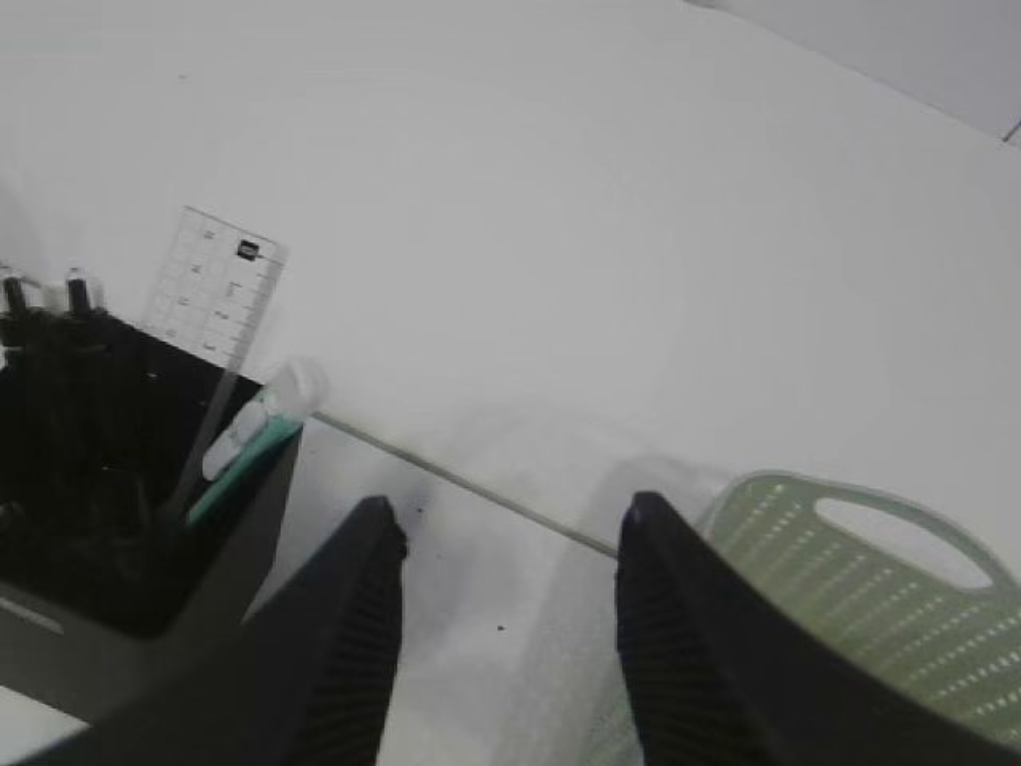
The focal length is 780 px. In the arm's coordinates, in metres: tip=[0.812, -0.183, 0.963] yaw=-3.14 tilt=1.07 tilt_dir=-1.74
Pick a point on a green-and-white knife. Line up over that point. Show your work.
Green-and-white knife: pixel (254, 441)
Spot straight below the gripper: (330, 736)
Gap right in the picture ≈ -0.041 m
Gap up in the picture ≈ 0.057 m
Picture right, in the arm's axes = (cos(yaw), sin(yaw)) = (cos(-3.14), sin(-3.14)) = (-1.000, -0.002)
Picture up, in the arm's axes = (-sin(yaw), cos(yaw)) = (0.002, -1.000)
Move = gap right * picture right + gap up * picture up = -0.041 * (-1.000, -0.002) + 0.057 * (0.002, -1.000) = (0.041, -0.057) m
New position = tip + move = (0.812, -0.183) + (0.041, -0.057) = (0.853, -0.240) m
Length of the move = sqrt(0.041^2 + (-0.057)^2) = 0.070 m
Already lined up (within 0.02 m)? 0.070 >= 0.02, so no
